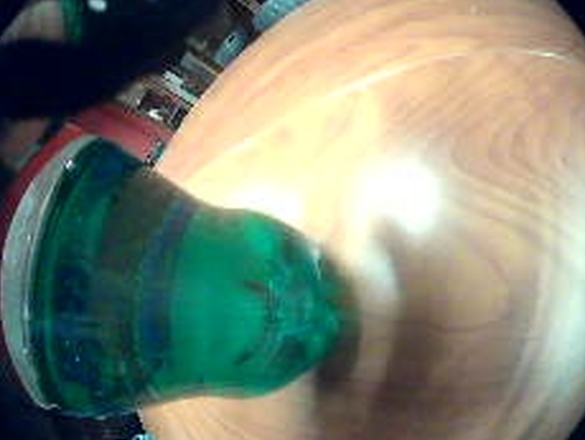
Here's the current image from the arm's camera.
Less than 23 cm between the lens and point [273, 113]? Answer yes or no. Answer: Yes
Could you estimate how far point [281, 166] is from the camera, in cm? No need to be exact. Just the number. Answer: 13
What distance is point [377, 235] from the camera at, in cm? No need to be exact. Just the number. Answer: 7
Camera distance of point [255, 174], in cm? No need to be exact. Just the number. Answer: 15
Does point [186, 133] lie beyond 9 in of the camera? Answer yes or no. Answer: Yes
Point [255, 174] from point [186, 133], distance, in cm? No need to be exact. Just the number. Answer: 54
